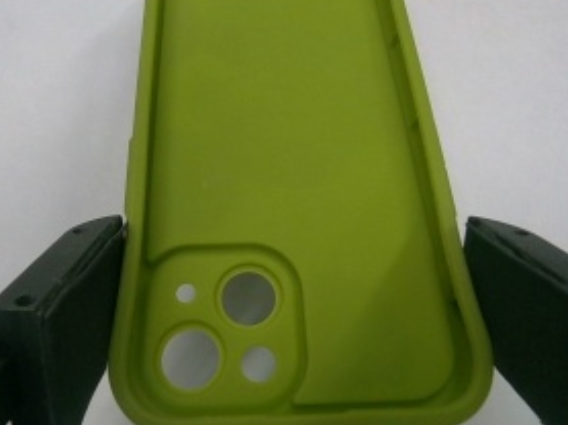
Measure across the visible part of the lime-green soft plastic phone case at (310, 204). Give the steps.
Physical size ≈ 6.7 cm
Edge pixels: (127, 204), (452, 204)
Apparent size = 452 - 127 = 325 px
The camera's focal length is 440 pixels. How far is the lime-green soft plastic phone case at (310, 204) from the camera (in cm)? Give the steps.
Depth = focal length · physical size / apparent size = 440 · 6.7 / 325 = 9.1 cm
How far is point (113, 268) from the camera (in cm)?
8.4
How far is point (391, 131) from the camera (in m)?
0.104
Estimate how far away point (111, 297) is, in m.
0.083
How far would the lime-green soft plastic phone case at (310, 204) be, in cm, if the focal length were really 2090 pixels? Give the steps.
Depth = focal length · physical size / apparent size = 2090 · 6.7 / 325 = 43.1 cm
